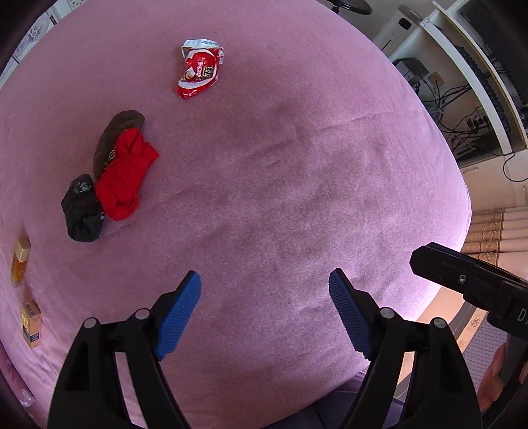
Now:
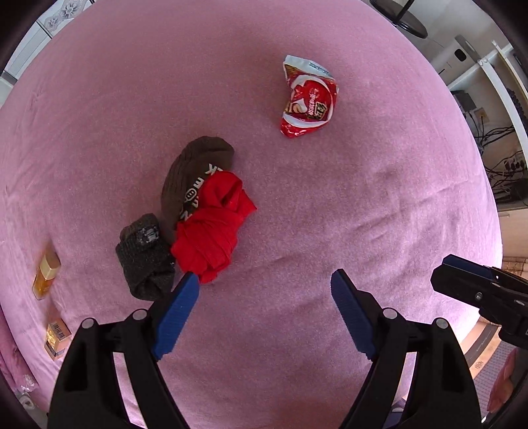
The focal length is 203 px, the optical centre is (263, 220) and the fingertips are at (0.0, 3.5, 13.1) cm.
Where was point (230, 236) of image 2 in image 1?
[133, 174]
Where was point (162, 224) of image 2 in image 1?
[93, 180]
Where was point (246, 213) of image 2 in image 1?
[151, 159]
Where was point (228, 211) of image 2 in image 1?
[134, 156]
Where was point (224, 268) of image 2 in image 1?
[136, 206]
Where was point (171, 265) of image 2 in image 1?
[98, 209]
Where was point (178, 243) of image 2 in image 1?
[98, 185]
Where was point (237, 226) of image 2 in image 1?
[143, 169]
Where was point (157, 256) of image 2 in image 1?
[88, 202]
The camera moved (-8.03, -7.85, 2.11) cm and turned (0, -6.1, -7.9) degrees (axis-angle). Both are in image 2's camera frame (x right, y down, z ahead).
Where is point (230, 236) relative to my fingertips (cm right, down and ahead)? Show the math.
Same point in image 1: (133, 174)
Lens distortion: too large to triangulate
Depth ≈ 16.8 cm
Right of the camera = (x - centre x) × depth / focal length = (230 - 263) × 16.8 / 203 = -2.7 cm
Down from the camera = (y - centre y) × depth / focal length = (236 - 220) × 16.8 / 203 = 1.3 cm
Offset = (right, down, depth) - fingertips = (-2.7, 1.3, 16.8) - (0.0, 3.5, 13.1) = (-2.7, -2.2, 3.7) cm
Would the fingertips close on that exact spot? no
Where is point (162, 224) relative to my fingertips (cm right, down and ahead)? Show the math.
Same point in image 1: (93, 180)
Lens distortion: too large to triangulate
Depth ≈ 18.4 cm
Right of the camera ≈ -10.1 cm
Down from the camera ≈ 0.4 cm
Offset = (right, down, depth) - fingertips = (-10.1, 0.4, 18.4) - (0.0, 3.5, 13.1) = (-10.1, -3.1, 5.3) cm
Would the fingertips close on that exact spot? no
